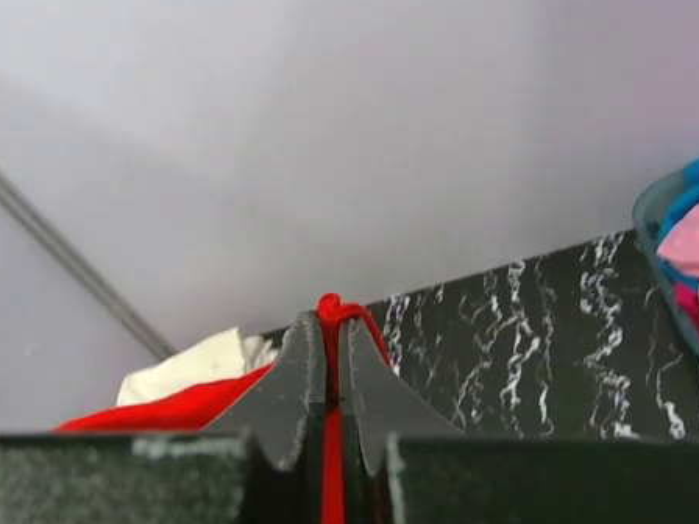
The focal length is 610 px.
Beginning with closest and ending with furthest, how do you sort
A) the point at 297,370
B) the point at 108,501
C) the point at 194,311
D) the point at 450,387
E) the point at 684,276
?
the point at 108,501
the point at 297,370
the point at 684,276
the point at 450,387
the point at 194,311

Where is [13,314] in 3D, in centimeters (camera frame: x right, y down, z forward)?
(-58.0, 9.0, 104.0)

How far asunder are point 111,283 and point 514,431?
0.825 meters

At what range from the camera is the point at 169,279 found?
3.837ft

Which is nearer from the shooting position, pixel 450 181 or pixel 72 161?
pixel 450 181

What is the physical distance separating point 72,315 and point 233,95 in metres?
0.560

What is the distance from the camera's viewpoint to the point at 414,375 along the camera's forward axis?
3.041ft

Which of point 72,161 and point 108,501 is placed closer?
point 108,501

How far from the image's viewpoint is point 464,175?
904 millimetres

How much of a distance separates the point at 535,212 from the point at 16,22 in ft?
2.642

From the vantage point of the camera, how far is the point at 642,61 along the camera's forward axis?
0.748 meters

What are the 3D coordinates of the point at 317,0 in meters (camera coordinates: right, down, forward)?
(-0.040, -0.329, 0.759)

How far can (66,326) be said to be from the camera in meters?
1.125

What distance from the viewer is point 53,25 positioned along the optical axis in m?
0.839

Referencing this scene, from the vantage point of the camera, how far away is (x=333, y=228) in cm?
101.5

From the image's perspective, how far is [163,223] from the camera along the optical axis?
1069 mm

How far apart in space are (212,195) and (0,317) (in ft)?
1.369

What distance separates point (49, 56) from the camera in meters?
0.875

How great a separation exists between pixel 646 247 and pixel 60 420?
976 millimetres

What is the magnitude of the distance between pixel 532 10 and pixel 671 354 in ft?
1.458

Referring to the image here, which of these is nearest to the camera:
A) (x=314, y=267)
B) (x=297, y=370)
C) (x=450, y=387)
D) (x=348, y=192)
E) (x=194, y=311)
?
(x=297, y=370)

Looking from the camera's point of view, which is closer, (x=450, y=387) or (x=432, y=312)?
(x=450, y=387)

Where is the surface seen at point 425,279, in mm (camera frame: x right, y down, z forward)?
(131, 31, 1062)
